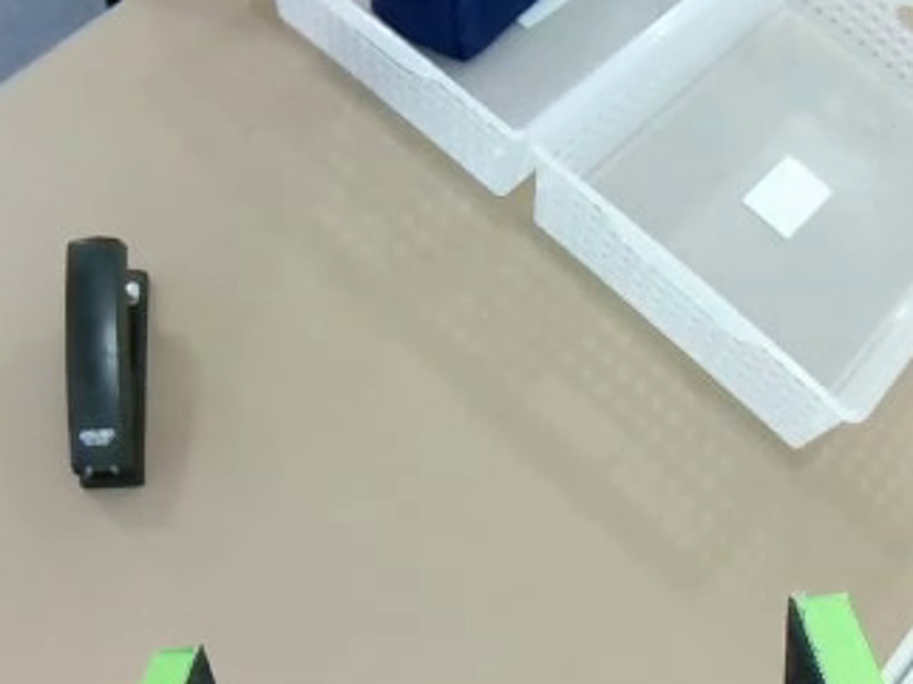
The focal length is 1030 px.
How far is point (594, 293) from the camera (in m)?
0.55
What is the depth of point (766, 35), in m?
0.64
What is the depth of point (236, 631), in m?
0.47
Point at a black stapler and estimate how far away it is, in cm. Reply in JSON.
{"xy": [109, 296], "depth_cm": 47.9}
